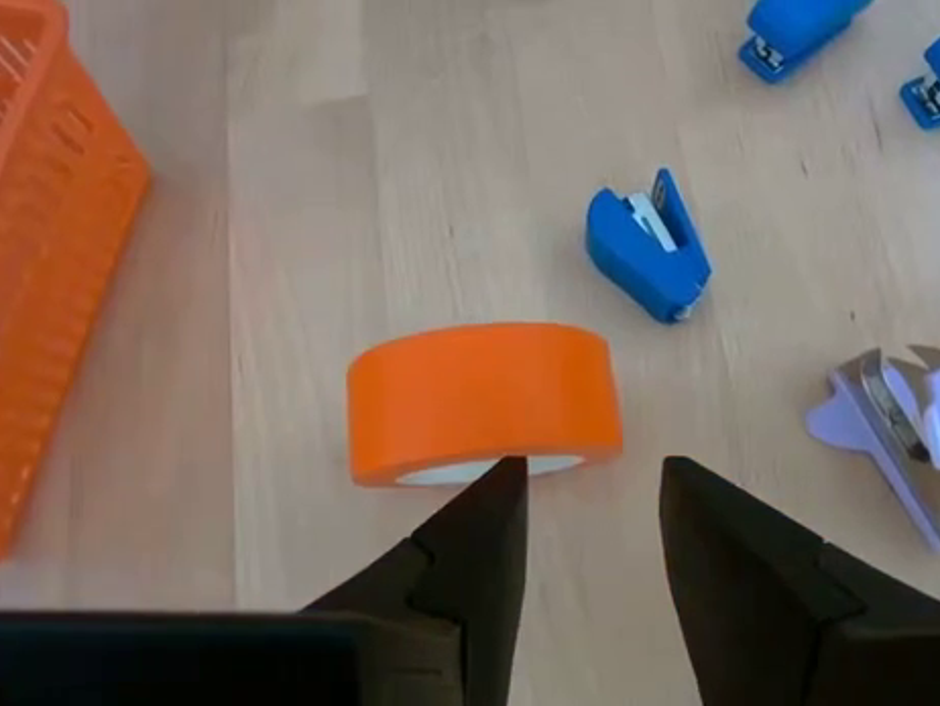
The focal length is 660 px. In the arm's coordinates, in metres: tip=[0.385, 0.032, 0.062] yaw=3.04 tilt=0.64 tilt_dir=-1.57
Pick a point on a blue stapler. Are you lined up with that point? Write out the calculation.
Blue stapler: at (650, 228)
Going straight down, the gripper lands at: (590, 514)
Gap right in the image ≈ 0.018 m
Gap up in the image ≈ 0.074 m
Image right, in the arm's axes = (cos(yaw), sin(yaw)) = (cos(3.04), sin(3.04)) = (-0.995, 0.101)
Image up, in the arm's axes = (-sin(yaw), cos(yaw)) = (-0.101, -0.995)
Move = gap right × image right + gap up × image up = 0.018 × (-0.995, 0.101) + 0.074 × (-0.101, -0.995) = (-0.025, -0.072) m
Goal = tip + move = (0.385, 0.032) + (-0.025, -0.072) = (0.360, -0.040) m
Distance to move = √((-0.025)² + (-0.072)²) = 0.076 m
Lined up (within 0.02 m)? 0.076 ≥ 0.02, so no
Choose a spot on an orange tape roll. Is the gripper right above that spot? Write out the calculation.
Orange tape roll: at (483, 405)
Going straight down, the gripper lands at: (590, 514)
Gap right in the image ≈ -0.021 m
Gap up in the image ≈ 0.016 m
Image right, in the arm's axes = (cos(yaw), sin(yaw)) = (cos(3.04), sin(3.04)) = (-0.995, 0.101)
Image up, in the arm's axes = (-sin(yaw), cos(yaw)) = (-0.101, -0.995)
Move = gap right × image right + gap up × image up = -0.021 × (-0.995, 0.101) + 0.016 × (-0.101, -0.995) = (0.019, -0.018) m
Goal = tip + move = (0.385, 0.032) + (0.019, -0.018) = (0.404, 0.014) m
Distance to move = √(0.019² + (-0.018)²) = 0.026 m
Lined up (within 0.02 m)? 0.026 ≥ 0.02, so no
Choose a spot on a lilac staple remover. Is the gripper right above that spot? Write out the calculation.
Lilac staple remover: at (938, 430)
Going straight down, the gripper lands at: (590, 514)
Gap right in the image ≈ 0.072 m
Gap up in the image ≈ 0.013 m
Image right, in the arm's axes = (cos(yaw), sin(yaw)) = (cos(3.04), sin(3.04)) = (-0.995, 0.101)
Image up, in the arm's axes = (-sin(yaw), cos(yaw)) = (-0.101, -0.995)
Move = gap right × image right + gap up × image up = 0.072 × (-0.995, 0.101) + 0.013 × (-0.101, -0.995) = (-0.073, -0.006) m
Goal = tip + move = (0.385, 0.032) + (-0.073, -0.006) = (0.312, 0.026) m
Distance to move = √((-0.073)² + (-0.006)²) = 0.073 m
Lined up (within 0.02 m)? 0.073 ≥ 0.02, so no
